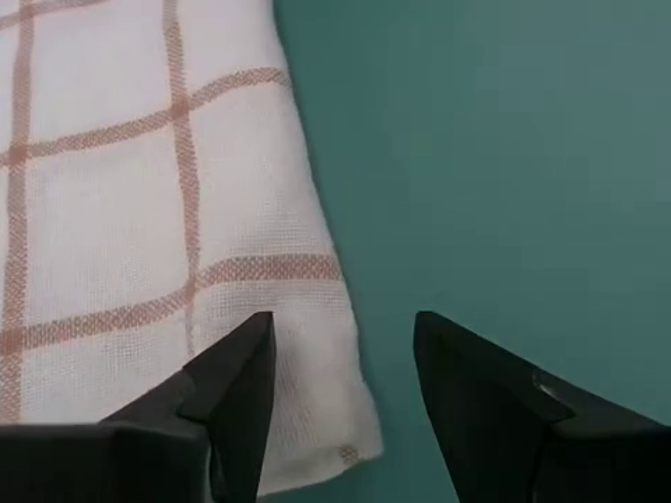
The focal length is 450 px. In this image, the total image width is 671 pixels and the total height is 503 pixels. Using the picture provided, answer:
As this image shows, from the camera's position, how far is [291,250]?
12.1 centimetres

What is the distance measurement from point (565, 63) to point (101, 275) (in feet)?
0.549

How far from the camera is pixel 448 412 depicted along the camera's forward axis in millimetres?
87

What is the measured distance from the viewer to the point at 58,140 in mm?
139

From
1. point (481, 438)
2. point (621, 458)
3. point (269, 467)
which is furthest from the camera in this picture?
point (269, 467)

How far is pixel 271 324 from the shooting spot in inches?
3.91

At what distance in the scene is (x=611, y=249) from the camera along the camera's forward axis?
135mm

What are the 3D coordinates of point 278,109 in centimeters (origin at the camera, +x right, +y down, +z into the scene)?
(-1.8, -4.3, 13.8)

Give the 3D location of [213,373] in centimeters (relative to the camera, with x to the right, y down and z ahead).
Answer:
(-2.0, 2.0, 7.1)

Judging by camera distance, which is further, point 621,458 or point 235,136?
point 235,136

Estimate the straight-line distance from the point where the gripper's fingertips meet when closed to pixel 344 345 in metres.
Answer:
0.007

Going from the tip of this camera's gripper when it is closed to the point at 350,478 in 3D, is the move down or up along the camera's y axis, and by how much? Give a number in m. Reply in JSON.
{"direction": "down", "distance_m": 0.035}

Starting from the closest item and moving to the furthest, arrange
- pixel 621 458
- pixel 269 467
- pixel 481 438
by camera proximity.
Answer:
pixel 621 458 < pixel 481 438 < pixel 269 467

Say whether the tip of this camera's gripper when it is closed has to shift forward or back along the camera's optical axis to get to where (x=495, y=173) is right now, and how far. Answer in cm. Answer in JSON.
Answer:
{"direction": "forward", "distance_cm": 3.4}

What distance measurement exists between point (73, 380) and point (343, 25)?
0.486 feet

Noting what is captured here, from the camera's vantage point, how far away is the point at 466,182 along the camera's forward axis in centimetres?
14.3

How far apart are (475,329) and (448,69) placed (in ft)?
0.299

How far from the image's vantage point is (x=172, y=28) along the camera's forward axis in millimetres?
148

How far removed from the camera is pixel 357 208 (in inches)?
5.45

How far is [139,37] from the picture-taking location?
0.148 m

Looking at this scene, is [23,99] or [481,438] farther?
[23,99]

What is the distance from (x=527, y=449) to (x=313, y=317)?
0.064 m

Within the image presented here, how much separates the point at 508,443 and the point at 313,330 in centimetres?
5.8

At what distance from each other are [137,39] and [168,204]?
6.2 centimetres

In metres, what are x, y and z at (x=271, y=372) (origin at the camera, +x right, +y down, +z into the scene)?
(-0.014, 0.026, 0.096)

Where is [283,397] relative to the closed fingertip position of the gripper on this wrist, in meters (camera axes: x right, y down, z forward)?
(-0.015, 0.016, 0.000)
